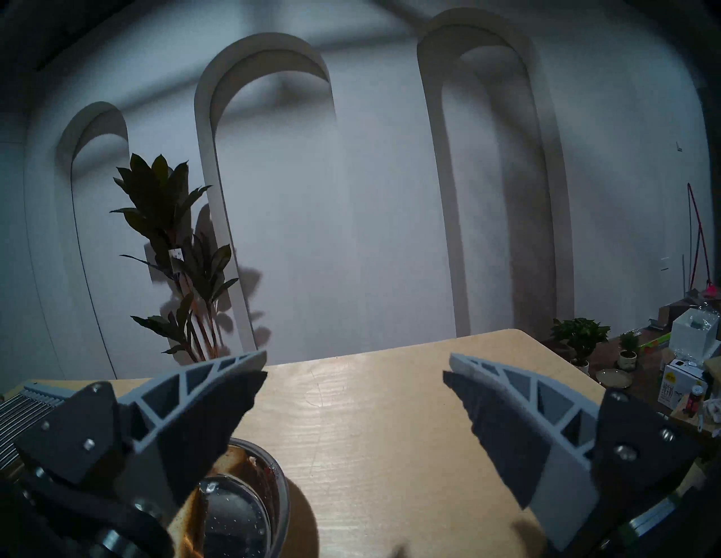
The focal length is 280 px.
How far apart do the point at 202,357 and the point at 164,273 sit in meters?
0.525

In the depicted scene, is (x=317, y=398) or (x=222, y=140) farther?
(x=222, y=140)

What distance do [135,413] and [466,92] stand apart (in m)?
2.064

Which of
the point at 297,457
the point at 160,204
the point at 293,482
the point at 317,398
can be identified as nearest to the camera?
the point at 293,482

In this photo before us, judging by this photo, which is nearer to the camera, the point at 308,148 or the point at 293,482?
the point at 293,482

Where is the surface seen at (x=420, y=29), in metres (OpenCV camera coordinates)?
(0.360, -1.424, 1.332)

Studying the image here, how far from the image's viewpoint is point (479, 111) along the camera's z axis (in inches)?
62.27

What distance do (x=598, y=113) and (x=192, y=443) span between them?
7.625ft

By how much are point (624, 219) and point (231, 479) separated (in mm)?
2304

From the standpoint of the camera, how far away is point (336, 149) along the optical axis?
1.625 m

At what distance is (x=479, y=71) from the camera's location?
60.54 inches

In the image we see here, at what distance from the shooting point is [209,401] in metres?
0.080

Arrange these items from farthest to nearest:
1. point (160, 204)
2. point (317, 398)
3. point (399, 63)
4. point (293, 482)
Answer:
point (399, 63)
point (160, 204)
point (317, 398)
point (293, 482)

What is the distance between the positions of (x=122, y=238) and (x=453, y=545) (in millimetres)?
2359

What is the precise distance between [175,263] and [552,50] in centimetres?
256.8

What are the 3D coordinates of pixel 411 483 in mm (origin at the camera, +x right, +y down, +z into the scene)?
(43, 163, 202)

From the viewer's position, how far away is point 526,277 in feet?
5.719

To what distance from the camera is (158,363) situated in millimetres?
1852

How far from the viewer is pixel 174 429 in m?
0.065

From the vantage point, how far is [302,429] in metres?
0.291

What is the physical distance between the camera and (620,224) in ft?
4.863

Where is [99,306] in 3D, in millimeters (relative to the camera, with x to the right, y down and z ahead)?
(-1962, 203, 1796)
